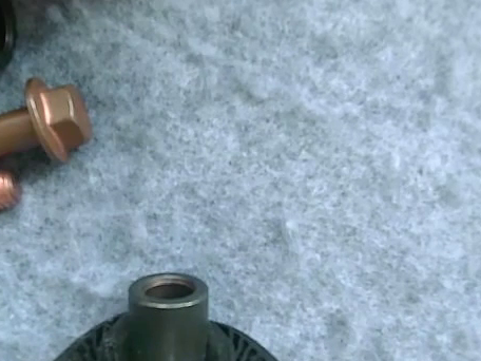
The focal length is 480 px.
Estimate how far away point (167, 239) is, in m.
0.132
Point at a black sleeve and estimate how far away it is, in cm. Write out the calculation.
Location: (167, 347)
Opposite edges: (112, 352), (207, 357)
Apparent span = √((207 − 112)² + (357 − 352)²) = 95 px
Real span ≈ 2.1 cm
Depth = focal length × real span / apparent span = 480 × 2.1 / 95 = 10.6 cm
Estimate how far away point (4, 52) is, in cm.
12.1
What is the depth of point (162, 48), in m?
0.132
